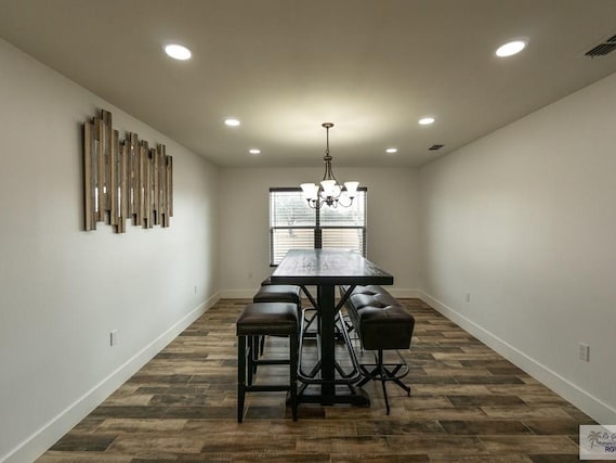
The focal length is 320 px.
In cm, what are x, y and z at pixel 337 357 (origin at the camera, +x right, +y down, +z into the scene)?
(30, 128, 328)

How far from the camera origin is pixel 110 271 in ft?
8.67

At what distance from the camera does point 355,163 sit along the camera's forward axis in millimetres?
5204

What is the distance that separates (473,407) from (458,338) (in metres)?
1.49

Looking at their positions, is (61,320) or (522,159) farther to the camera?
(522,159)

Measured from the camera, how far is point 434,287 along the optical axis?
198 inches

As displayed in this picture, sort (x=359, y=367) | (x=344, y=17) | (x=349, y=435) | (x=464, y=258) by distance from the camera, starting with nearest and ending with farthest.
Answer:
(x=344, y=17), (x=349, y=435), (x=359, y=367), (x=464, y=258)

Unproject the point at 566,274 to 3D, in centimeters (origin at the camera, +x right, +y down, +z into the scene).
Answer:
(200, 33, 246)

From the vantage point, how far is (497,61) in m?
1.90

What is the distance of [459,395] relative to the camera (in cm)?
252

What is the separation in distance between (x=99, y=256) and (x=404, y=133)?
3.08 metres

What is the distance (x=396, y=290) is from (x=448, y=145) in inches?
106

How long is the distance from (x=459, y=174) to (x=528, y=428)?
2968 mm

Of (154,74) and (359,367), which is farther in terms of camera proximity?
(359,367)

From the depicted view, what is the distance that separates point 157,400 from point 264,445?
1032 mm

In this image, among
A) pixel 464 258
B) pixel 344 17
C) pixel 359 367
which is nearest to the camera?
pixel 344 17

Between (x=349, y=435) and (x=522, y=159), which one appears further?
(x=522, y=159)

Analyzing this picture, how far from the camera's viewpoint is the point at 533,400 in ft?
7.99

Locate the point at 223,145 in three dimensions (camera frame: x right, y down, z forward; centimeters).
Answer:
(-104, -106, 404)

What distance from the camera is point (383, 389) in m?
2.36

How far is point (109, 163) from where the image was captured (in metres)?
2.54

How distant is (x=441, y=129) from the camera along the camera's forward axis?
3317mm

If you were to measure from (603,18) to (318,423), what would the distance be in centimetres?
275
